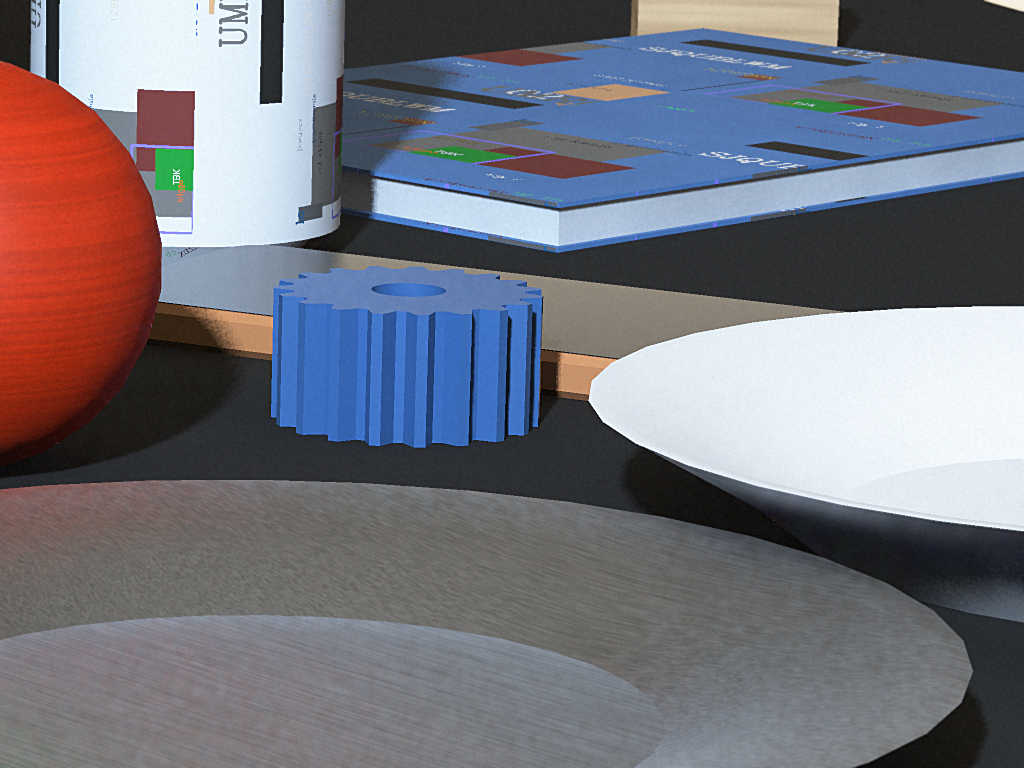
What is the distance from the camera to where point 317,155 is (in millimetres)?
963

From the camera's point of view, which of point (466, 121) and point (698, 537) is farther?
point (466, 121)

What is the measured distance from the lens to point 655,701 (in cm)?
63.2

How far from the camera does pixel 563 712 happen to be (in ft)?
2.054

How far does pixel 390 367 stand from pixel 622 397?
0.069 metres

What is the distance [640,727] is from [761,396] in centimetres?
16.6

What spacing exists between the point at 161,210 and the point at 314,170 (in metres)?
0.034

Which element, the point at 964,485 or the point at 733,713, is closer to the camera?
the point at 733,713

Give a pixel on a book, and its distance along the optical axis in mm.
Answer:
[664,135], 1087 mm

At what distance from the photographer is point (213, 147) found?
3.108 feet

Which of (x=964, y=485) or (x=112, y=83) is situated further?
(x=112, y=83)

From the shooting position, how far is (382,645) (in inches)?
25.87

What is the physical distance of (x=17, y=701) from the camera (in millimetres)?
623

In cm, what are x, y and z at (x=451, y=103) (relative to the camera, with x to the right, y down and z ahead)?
(-1.4, -6.6, 112.7)

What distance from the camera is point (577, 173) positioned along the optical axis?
1.029 meters

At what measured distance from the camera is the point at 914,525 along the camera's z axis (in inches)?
26.31

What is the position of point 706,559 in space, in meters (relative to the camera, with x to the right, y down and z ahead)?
(0.027, 0.025, 0.673)

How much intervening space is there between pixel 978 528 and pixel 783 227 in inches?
14.76
